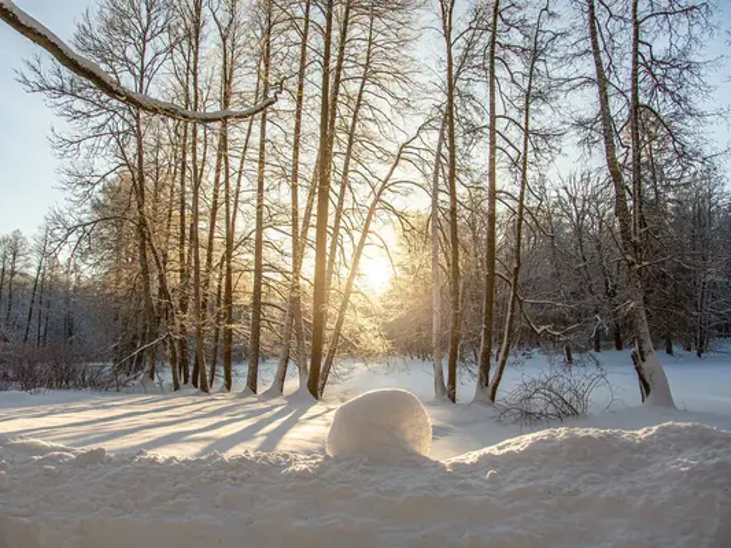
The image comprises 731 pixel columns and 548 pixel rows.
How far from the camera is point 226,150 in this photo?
12763 mm

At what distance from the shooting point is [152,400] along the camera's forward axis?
1033cm

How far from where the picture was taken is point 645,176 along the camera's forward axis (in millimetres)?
10118

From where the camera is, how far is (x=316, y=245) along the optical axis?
10353mm

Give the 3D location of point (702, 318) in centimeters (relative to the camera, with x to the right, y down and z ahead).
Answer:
(1665, 220, 2287)

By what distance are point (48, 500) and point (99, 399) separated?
816 centimetres

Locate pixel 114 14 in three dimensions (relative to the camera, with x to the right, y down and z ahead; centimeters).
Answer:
(-710, -735, 1312)

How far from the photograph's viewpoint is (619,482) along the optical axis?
3345mm

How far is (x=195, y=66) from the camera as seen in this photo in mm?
13428

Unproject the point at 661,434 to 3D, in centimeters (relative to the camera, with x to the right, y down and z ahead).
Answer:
(254, 138, 397)

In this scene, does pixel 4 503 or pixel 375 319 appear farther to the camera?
pixel 375 319

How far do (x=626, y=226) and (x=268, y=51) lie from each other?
9.07 m

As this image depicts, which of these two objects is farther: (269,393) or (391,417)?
(269,393)

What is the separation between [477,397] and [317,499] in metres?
7.70

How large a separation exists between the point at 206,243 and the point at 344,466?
13226 mm

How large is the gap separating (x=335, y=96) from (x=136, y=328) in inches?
574

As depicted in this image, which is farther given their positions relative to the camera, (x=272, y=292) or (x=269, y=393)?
(x=272, y=292)

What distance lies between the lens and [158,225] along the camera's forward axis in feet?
47.0

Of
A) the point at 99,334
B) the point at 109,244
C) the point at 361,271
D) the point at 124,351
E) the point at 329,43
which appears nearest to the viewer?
the point at 329,43

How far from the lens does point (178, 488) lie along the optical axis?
3291 mm

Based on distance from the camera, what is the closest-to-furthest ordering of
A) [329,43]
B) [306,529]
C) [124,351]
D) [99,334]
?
[306,529], [329,43], [124,351], [99,334]

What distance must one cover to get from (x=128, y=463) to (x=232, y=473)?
841 mm

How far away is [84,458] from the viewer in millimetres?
3626
